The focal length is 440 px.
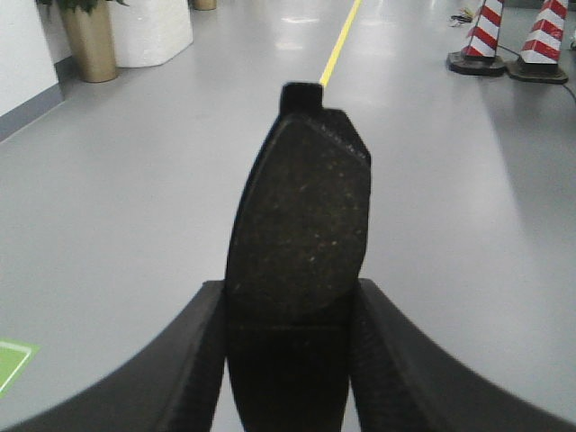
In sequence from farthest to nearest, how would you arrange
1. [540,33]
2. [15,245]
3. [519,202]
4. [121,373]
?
[540,33] → [519,202] → [15,245] → [121,373]

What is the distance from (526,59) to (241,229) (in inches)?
139.37

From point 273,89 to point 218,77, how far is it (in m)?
0.428

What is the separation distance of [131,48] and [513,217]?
266.3 centimetres

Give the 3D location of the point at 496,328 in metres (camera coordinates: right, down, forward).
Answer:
(0.645, 0.390, 1.384)

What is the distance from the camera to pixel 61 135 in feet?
7.729

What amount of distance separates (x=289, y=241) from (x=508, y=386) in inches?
53.16

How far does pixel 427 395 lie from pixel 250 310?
0.060m

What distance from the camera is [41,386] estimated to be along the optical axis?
120.0 cm

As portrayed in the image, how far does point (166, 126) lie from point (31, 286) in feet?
3.965

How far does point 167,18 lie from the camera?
323.5 centimetres

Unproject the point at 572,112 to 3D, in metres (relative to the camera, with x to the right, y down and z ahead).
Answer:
(1.698, -0.536, 2.667)

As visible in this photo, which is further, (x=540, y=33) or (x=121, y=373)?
(x=540, y=33)

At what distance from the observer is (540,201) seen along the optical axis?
1932 millimetres

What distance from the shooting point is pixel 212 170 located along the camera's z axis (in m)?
2.086

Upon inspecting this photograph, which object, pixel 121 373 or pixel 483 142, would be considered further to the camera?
pixel 483 142

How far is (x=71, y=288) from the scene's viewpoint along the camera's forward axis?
58.49 inches

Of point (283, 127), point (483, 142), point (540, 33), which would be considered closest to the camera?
point (283, 127)

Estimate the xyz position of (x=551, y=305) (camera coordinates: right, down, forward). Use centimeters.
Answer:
(85.9, 33.8, 146.0)

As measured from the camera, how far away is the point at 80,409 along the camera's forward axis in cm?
7.0

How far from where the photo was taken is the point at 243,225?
12.1 cm

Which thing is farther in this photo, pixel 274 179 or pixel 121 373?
pixel 274 179

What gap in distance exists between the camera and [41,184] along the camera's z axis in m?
1.987
